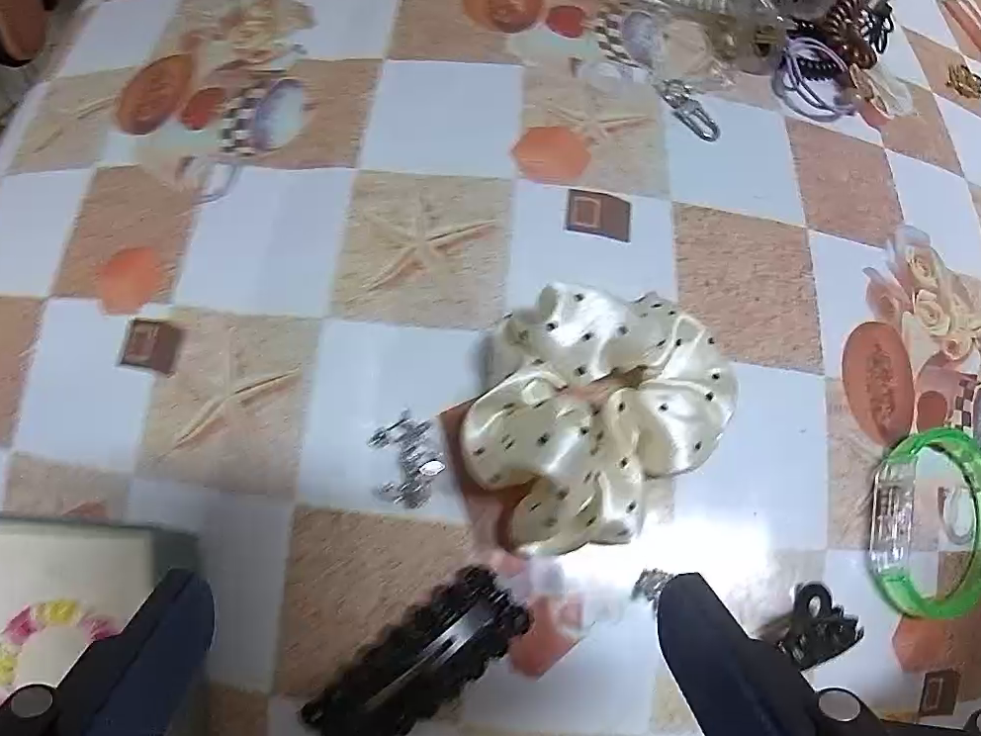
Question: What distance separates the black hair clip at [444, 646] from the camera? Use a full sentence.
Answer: In this image, the depth of the black hair clip at [444, 646] is roughly 0.182 m.

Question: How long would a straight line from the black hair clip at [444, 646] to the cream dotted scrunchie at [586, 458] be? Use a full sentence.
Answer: From the black hair clip at [444, 646] to the cream dotted scrunchie at [586, 458] it is 0.074 m.

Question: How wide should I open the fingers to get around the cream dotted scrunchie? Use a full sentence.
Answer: The cream dotted scrunchie is roughly 0.068 m across.

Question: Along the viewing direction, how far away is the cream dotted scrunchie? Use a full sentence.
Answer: Looking through the camera, the cream dotted scrunchie is about 0.168 m away.

